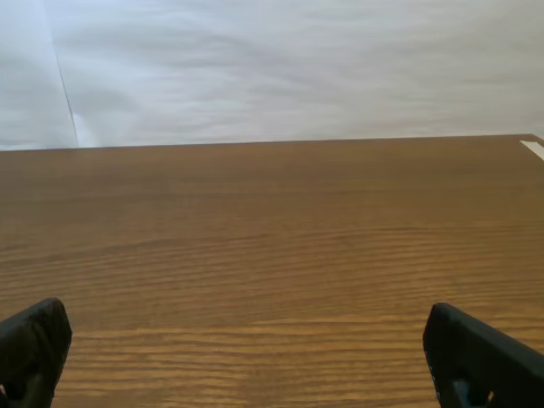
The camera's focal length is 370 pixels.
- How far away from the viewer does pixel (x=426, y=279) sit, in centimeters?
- Approximately 36 centimeters.
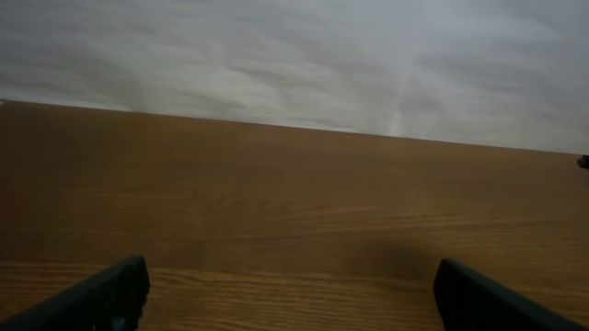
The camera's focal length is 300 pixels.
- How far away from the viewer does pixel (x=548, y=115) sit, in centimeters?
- Approximately 64 centimeters.
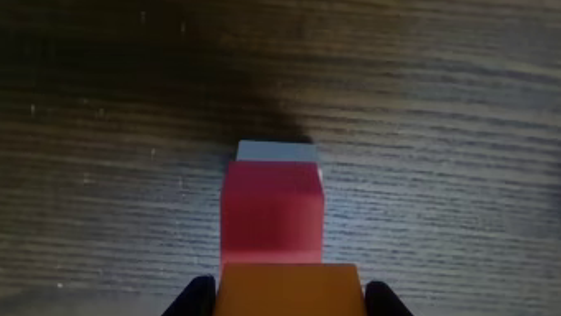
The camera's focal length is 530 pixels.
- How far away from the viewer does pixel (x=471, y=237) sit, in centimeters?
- Approximately 20 centimeters.
